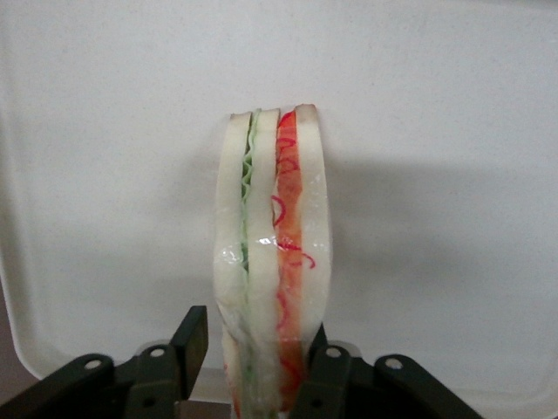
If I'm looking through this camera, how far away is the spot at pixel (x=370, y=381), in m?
0.106 m from the camera.
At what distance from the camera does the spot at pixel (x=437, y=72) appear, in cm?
Estimated at 17.5 cm.
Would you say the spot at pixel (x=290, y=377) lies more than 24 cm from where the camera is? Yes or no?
no
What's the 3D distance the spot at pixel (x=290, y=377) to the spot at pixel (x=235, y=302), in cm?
approx 3.4 cm
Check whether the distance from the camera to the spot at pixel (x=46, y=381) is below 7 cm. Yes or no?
no
